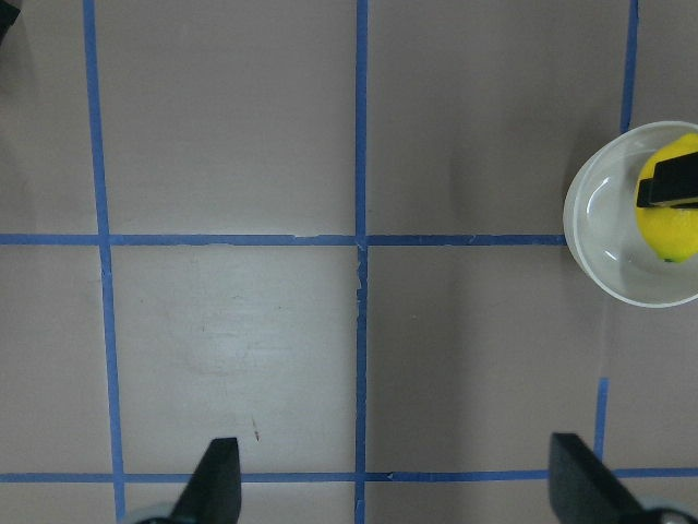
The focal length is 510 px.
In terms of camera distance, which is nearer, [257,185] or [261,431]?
[257,185]

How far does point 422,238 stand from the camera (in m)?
0.475

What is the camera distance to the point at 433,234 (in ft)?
1.556

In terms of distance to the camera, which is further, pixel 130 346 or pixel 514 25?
pixel 130 346

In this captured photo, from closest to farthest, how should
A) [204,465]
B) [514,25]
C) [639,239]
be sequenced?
[204,465]
[514,25]
[639,239]

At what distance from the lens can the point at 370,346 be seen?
0.492 metres

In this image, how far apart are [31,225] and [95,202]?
6.4cm

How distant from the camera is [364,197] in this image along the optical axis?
466mm

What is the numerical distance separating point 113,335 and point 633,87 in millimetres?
527

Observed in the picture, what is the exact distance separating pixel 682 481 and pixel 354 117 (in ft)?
1.627

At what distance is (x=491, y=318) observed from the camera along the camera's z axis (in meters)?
0.489

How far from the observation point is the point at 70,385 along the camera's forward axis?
1.619 ft

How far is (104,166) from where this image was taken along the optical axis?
0.455 m

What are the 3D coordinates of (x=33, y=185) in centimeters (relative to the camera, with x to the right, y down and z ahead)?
(-29.2, -6.8, 45.7)

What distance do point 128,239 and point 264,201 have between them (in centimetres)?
13.1

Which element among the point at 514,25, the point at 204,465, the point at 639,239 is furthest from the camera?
the point at 639,239

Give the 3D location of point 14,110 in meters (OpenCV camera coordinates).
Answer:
(-0.300, -0.131, 0.444)

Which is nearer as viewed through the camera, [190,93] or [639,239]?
[190,93]

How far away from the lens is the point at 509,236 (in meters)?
0.476

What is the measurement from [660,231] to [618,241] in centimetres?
5.9

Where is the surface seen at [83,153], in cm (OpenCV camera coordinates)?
(-24.4, -9.5, 45.3)

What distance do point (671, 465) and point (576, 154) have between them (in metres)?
0.336

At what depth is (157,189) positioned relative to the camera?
460 millimetres
